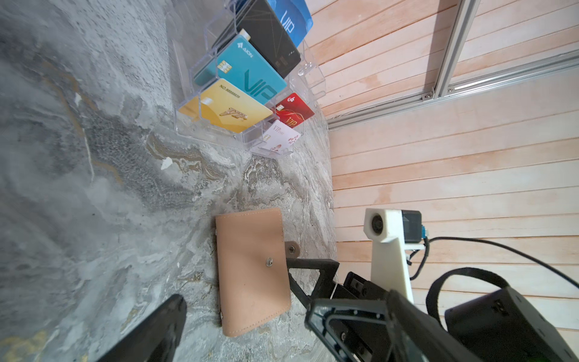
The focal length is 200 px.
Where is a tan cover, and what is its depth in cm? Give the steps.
Position in the image: (254, 284)
Edges: (218, 276), (287, 268)
Span in the image = √((287 − 218)² + (276 − 268)²) = 69 px
Real span ≈ 7.5 cm
Depth = focal length × real span / span in the image = 200 × 7.5 / 69 = 21.7 cm
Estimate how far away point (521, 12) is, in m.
0.48
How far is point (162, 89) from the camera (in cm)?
17.3
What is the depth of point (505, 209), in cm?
58.8
